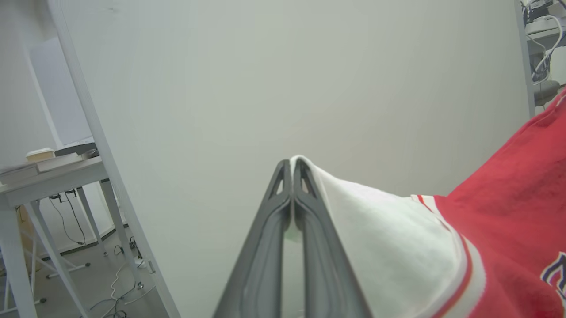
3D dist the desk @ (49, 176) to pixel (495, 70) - 1314 millimeters
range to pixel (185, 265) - 559 millimeters
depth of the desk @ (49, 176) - 582 millimeters
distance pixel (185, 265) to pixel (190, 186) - 217 millimeters
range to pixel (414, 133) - 587 millimeters
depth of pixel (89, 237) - 2015 millimeters
